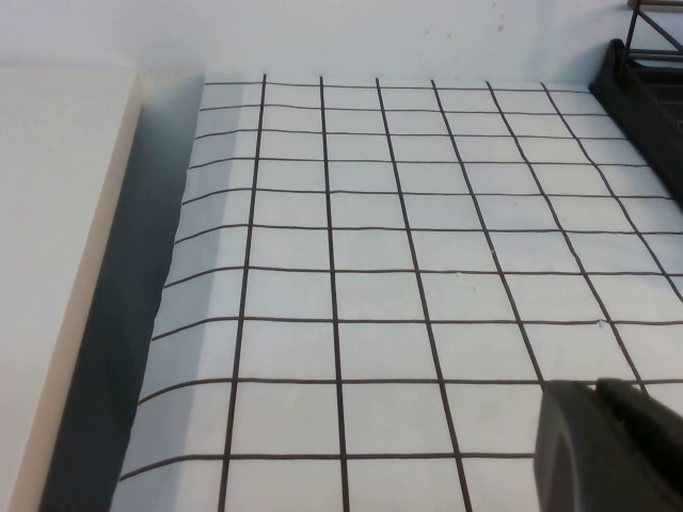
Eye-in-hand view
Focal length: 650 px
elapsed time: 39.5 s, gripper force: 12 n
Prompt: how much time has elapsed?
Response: 39.5 seconds have elapsed.

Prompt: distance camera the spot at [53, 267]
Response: Around 37.7cm.

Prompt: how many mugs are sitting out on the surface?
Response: there are no mugs on it.

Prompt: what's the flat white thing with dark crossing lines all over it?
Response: it looks like a white sheet or mat marked with a grid.

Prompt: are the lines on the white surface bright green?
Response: no, they're dark, close to black.

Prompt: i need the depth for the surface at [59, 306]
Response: Around 35.5cm.

